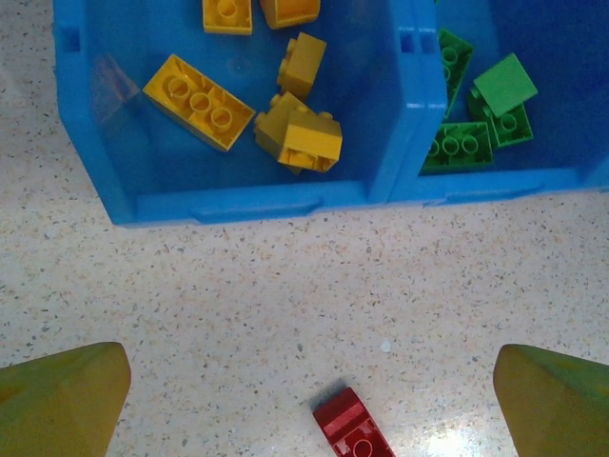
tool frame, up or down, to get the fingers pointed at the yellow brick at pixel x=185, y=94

up

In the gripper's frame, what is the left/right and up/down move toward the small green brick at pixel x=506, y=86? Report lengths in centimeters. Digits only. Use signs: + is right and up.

13.6, 4.5

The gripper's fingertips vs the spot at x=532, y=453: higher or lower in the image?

higher

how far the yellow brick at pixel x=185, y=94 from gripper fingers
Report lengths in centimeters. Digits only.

20.1

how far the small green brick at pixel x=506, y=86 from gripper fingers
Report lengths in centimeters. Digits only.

25.2

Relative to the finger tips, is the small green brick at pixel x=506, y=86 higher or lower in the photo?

higher

